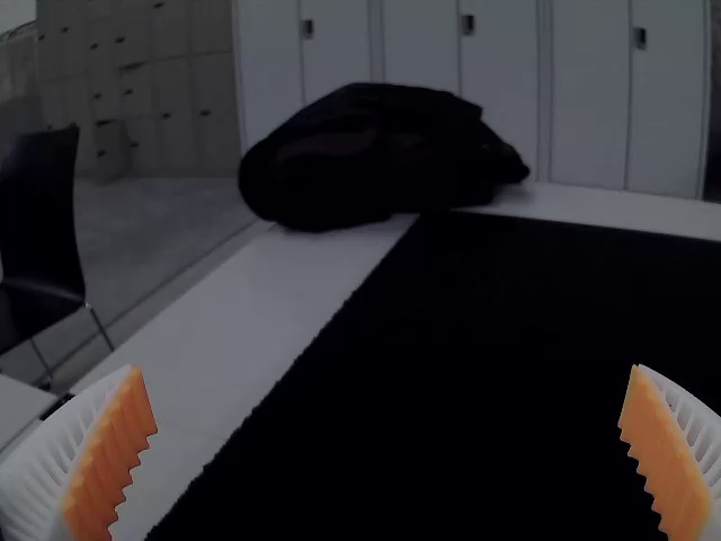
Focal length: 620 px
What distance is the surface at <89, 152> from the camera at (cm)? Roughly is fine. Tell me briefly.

Measured from the camera, the surface at <89, 152> is 441 cm away.

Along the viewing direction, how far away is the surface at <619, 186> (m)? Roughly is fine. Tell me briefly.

From where the picture was taken, the surface at <619, 186> is about 3.50 m away.

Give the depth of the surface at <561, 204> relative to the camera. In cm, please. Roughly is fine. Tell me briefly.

The camera is separated from the surface at <561, 204> by 100 cm.

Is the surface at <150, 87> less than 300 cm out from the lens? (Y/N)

N

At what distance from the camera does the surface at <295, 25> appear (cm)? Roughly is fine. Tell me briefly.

The surface at <295, 25> lies at roughly 362 cm from the camera.

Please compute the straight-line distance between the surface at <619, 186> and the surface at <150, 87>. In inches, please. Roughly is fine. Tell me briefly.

From the surface at <619, 186> to the surface at <150, 87> it is 130 in.

